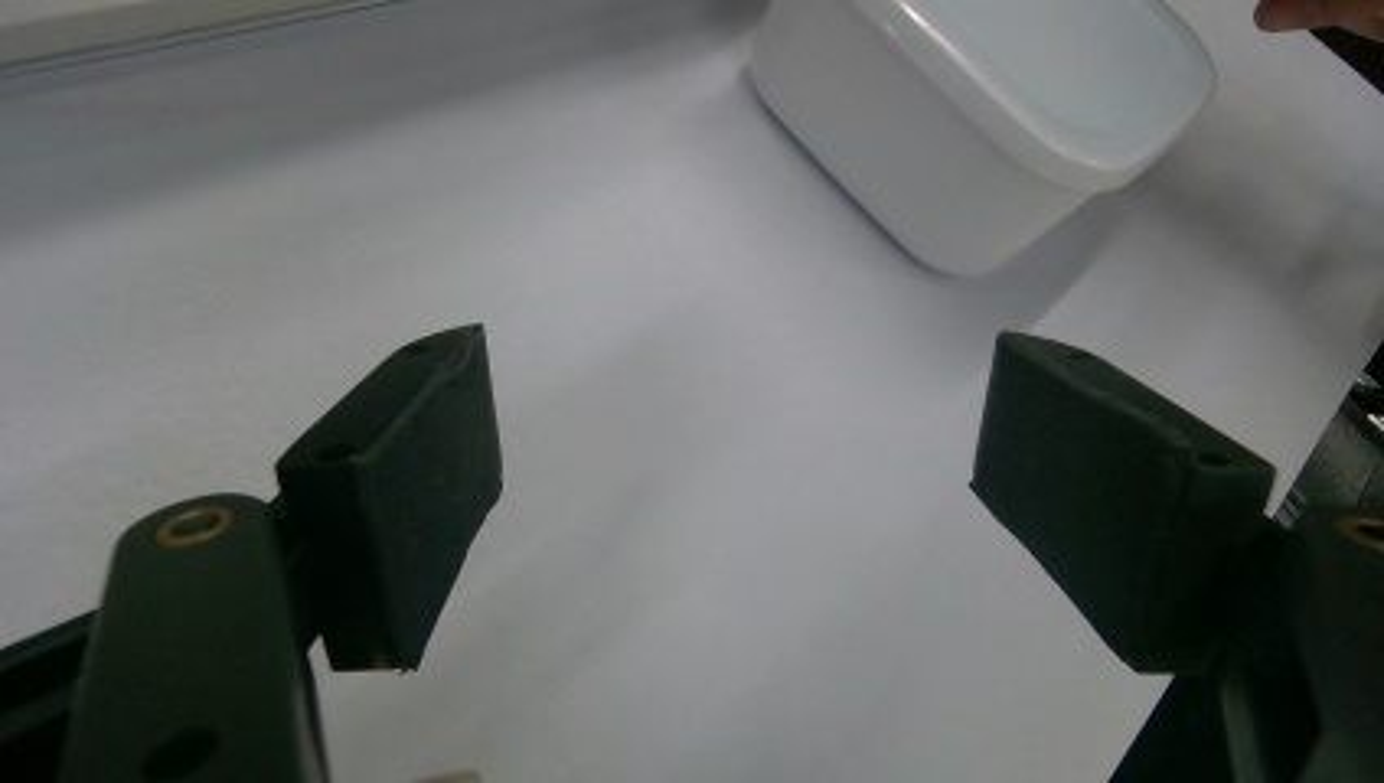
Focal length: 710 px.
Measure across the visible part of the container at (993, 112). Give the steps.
Actual size ≈ 11.2 cm
Opposite edges: (794, 137), (1176, 137)
Size in pixels = 1176 − 794 = 382 px
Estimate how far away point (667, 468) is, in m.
0.179
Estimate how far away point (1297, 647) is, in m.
0.063
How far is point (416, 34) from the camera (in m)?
0.214
